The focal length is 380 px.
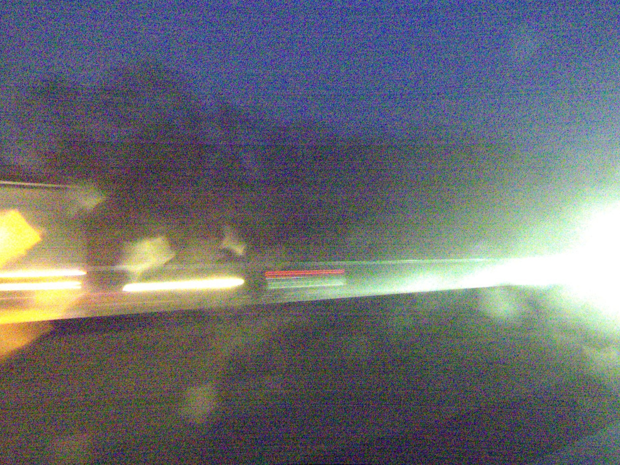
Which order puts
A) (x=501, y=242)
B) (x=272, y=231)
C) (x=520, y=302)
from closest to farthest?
(x=520, y=302) → (x=272, y=231) → (x=501, y=242)

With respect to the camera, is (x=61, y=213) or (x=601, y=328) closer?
(x=601, y=328)

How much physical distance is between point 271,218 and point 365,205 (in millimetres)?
16610

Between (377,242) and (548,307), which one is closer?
(548,307)

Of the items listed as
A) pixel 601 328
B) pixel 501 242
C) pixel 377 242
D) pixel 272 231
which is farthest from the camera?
pixel 501 242

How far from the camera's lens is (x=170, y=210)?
37.3 meters

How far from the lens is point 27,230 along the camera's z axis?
40.3 ft

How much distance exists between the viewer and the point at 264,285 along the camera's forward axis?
11642 mm

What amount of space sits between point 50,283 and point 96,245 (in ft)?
5.74

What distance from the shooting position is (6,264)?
39.4 ft

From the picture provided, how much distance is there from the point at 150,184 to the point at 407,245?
2756cm

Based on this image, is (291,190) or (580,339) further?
(291,190)

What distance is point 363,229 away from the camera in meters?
44.0

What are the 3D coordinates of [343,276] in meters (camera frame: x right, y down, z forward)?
(1.17, 1.45, 13.02)

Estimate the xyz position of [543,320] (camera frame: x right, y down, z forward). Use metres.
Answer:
(2.70, 0.98, 4.26)

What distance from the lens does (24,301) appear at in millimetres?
12112

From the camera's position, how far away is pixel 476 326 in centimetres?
371

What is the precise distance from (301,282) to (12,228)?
351 inches

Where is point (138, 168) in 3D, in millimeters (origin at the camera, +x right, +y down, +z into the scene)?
(-15027, -5385, 34364)

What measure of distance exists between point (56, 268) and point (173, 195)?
26.2m

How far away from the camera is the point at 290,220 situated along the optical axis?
4151cm

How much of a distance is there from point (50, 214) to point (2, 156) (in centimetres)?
204

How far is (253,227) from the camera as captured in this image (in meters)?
37.3
